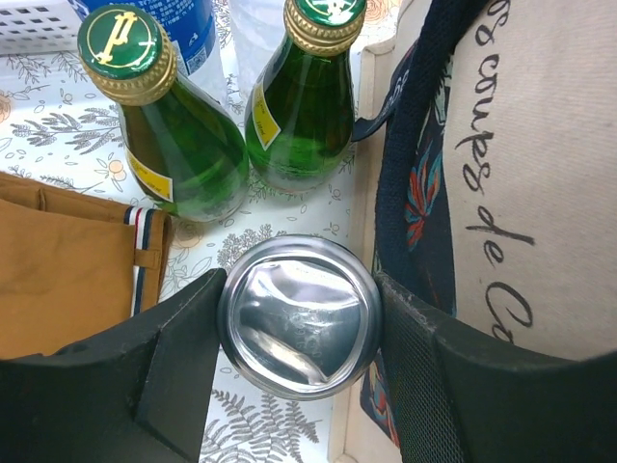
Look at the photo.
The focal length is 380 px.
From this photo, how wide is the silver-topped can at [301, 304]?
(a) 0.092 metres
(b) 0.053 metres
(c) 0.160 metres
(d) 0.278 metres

(b) 0.053 metres

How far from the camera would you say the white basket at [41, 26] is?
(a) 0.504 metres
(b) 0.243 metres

(b) 0.243 metres

